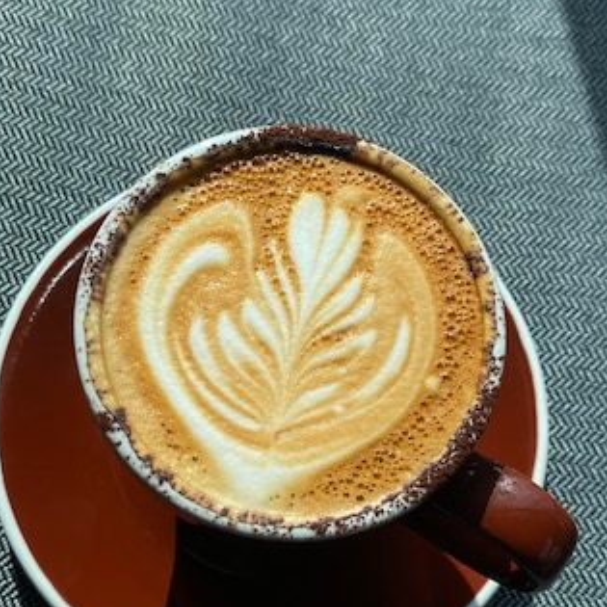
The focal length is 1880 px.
Taking depth into account, what's the distance between the brown saucer at (170, 588) and the coffee cup at (307, 353)? 76 mm
is the coffee cup at (307, 353) closer than 800 mm to the camera yep
What's the camera depth reading for the brown saucer at (170, 588)? 469 mm
Please report the distance between the lens and point (263, 268). 438 mm
How far is point (272, 247) from me, looking through this camera? 440 mm
Which is nearer to us in this shot, point (203, 594) or point (230, 43)? point (203, 594)
